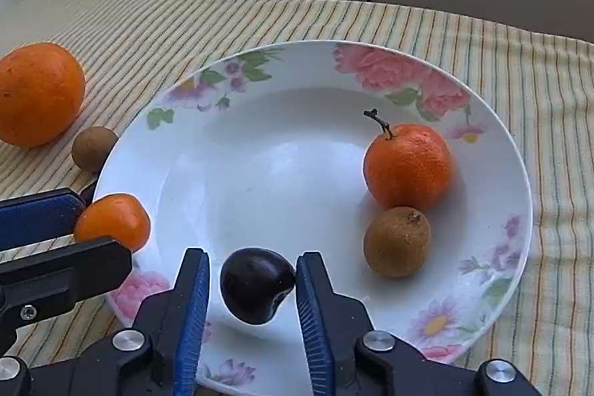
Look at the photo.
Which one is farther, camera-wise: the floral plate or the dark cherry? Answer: floral plate
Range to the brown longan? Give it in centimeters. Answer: 13.4
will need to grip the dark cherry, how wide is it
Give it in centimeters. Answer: 2.1
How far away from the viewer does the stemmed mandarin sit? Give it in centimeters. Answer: 14.6
